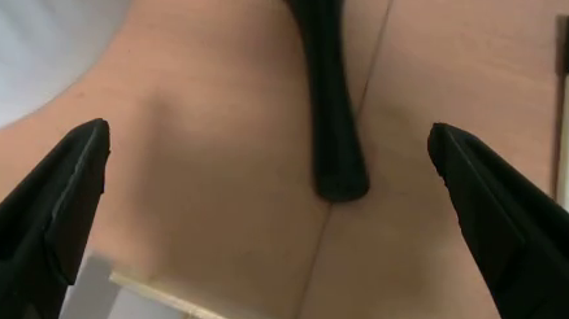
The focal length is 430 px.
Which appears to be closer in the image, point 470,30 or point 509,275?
point 509,275

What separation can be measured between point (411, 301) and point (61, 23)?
0.203 metres

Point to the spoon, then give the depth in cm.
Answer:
(321, 55), 22.4 cm

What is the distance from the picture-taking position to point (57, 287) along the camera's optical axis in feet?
0.281

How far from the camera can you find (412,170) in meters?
0.222

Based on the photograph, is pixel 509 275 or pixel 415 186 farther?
pixel 415 186

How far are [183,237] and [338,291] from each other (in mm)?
77

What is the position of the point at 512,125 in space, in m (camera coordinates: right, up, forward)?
(0.120, 0.018, 0.236)

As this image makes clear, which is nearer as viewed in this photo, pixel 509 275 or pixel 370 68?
pixel 509 275

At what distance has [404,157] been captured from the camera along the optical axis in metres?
0.225

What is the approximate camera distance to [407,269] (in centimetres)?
20.4

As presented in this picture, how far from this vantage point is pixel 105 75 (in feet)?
0.758

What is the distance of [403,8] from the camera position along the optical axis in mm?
267

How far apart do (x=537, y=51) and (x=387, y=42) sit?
0.272 feet

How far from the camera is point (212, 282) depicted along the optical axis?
20.0 cm

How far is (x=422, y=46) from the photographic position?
0.255 metres

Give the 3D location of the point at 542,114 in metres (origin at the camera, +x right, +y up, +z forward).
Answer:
(0.137, 0.024, 0.239)

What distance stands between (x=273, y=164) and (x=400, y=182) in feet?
0.211
